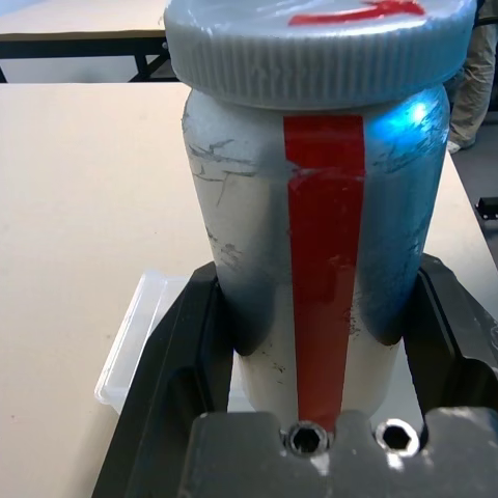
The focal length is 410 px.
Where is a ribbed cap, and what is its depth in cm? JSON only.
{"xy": [280, 54], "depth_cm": 6.3}
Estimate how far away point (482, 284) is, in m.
0.284
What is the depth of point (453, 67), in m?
0.072
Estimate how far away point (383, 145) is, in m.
0.073
